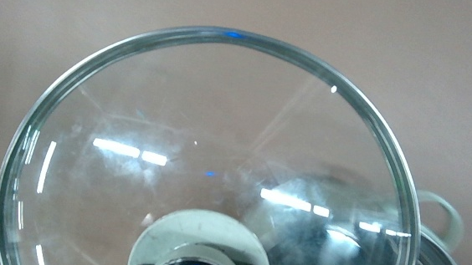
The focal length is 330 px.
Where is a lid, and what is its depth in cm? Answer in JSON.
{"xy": [100, 152], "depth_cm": 21.3}
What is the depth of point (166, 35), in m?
0.17
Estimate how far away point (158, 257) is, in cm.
14.8
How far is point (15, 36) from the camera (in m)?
0.43
